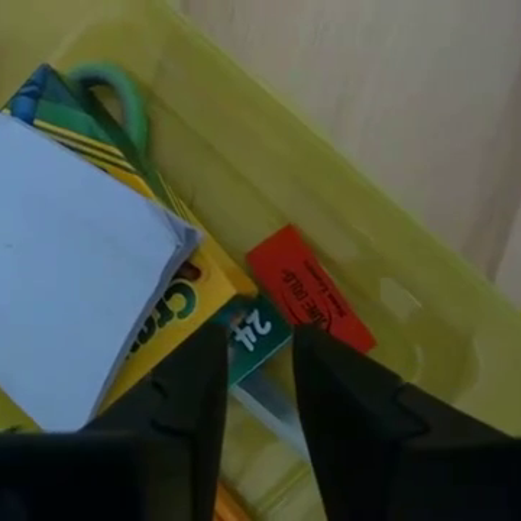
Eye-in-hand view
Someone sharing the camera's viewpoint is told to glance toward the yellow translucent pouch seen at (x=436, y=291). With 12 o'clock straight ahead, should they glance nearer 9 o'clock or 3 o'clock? 3 o'clock
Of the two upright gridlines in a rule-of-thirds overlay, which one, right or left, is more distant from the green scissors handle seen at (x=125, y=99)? right
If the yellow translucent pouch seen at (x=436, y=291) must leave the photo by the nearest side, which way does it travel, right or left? right
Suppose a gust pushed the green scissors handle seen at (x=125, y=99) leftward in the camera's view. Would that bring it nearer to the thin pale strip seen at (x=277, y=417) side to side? no
